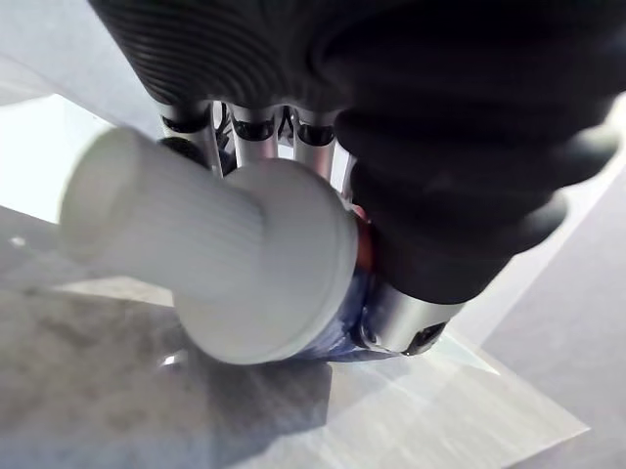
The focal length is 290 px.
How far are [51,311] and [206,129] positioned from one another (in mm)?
65

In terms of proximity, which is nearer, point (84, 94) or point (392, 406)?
point (392, 406)

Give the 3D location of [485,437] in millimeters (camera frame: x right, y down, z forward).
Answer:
(86, 101, 153)

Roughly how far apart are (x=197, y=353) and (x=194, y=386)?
1.5cm

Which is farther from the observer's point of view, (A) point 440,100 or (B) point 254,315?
(B) point 254,315

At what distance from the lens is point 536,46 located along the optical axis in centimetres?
3.6

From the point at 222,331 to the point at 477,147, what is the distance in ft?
0.23

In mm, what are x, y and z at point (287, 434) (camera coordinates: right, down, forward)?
(-11, 63, 98)

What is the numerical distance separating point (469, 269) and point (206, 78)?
72 mm

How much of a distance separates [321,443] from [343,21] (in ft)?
0.38

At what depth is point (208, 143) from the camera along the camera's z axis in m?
0.10

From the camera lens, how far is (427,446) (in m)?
0.12

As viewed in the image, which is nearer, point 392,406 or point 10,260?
point 10,260

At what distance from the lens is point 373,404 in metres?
0.13

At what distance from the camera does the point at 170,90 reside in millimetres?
73

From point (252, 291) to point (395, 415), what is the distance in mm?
100

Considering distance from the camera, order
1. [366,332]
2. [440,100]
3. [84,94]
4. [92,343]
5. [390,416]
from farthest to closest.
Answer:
1. [84,94]
2. [390,416]
3. [366,332]
4. [92,343]
5. [440,100]

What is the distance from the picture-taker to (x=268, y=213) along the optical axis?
0.07m

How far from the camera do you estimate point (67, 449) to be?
0.222ft

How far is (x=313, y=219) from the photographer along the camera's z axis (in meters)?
0.07

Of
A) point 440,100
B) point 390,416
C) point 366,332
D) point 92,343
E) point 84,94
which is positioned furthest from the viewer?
point 84,94

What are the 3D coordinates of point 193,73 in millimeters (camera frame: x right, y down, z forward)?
(-28, -37, 64)

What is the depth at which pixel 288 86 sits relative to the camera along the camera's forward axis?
6.6cm
